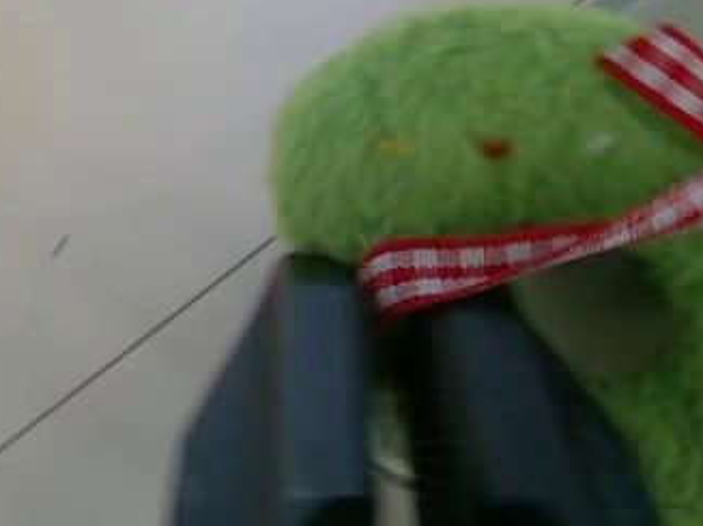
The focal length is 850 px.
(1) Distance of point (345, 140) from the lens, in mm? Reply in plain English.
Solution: The z-distance from the camera to point (345, 140) is 82 mm.
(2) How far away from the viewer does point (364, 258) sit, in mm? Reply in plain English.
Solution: From the lens, point (364, 258) is about 83 mm away.
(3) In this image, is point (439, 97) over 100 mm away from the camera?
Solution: no
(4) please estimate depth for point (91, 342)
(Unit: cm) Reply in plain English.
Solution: The camera is separated from point (91, 342) by 26.3 cm.
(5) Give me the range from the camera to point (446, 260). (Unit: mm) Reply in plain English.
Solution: From the viewpoint of this photo, point (446, 260) is 81 mm away.
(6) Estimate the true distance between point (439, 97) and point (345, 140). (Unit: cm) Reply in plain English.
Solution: distance from point (439, 97) to point (345, 140) is roughly 1.0 cm
